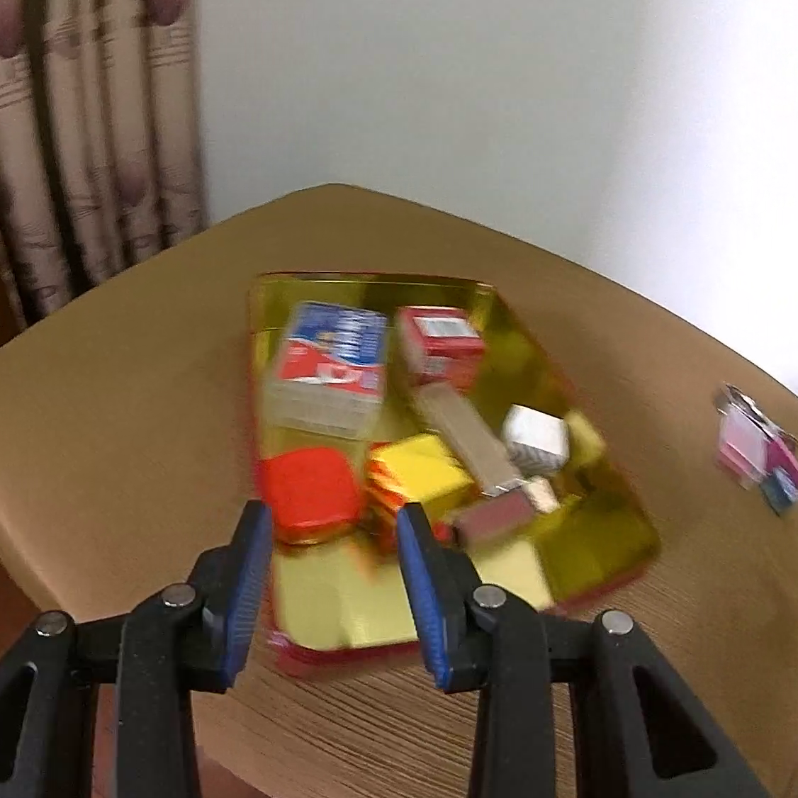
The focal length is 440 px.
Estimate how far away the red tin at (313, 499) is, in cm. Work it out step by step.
Physical size ≈ 4.9 cm
Opposite edges: (295, 449), (328, 541)
Size in pixels = √((328 − 295)² + (541 − 449)²) = 98 px
Depth = focal length × physical size ÷ size in pixels = 440 × 4.9 ÷ 98 = 22.0 cm
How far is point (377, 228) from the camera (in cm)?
49.5
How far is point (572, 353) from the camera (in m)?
0.343
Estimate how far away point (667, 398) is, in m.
0.324
